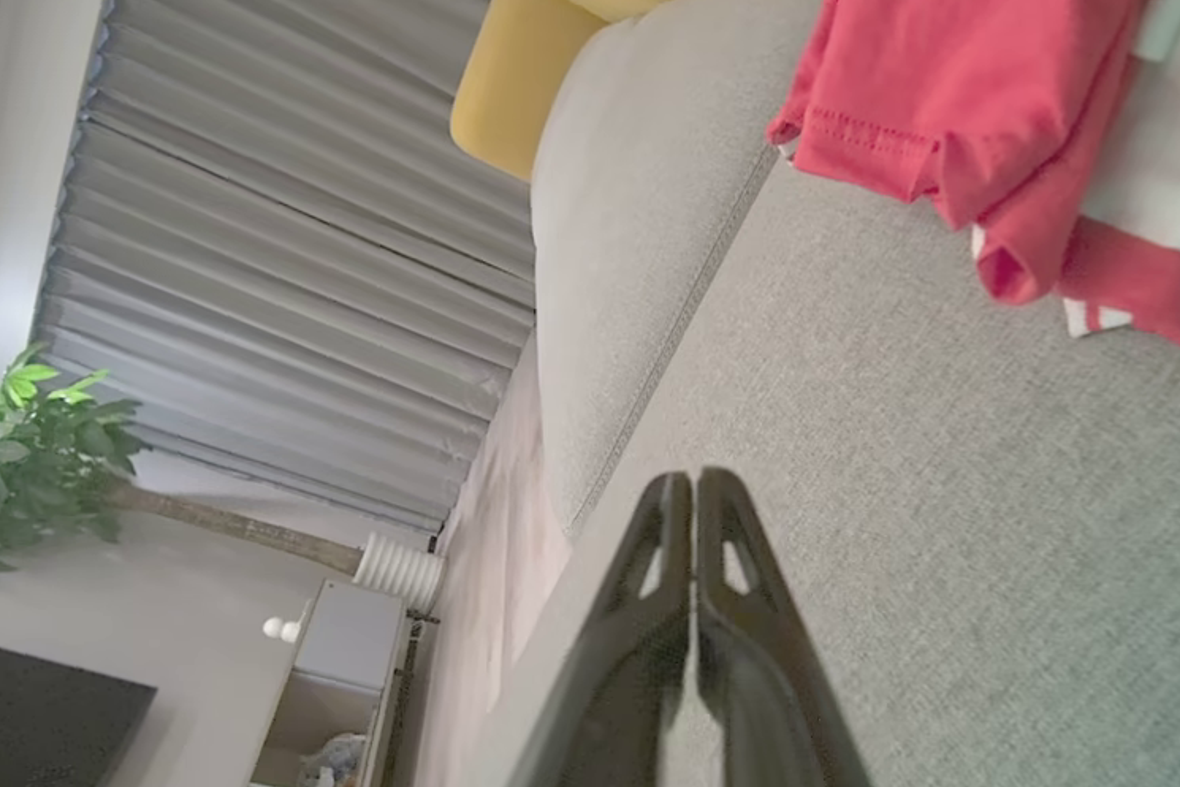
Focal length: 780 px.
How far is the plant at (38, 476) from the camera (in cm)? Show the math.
Physical span: about 68.1 cm
Edges: (7, 369), (55, 535)
Apparent span = sqrt((55 - 7)^2 + (535 - 369)^2) = 173 px
Distance from the camera = focal length * physical span / apparent span = 780 * 68.1 / 173 = 307.0 cm
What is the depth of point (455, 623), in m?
2.93
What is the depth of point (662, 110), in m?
0.77
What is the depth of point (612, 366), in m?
0.66
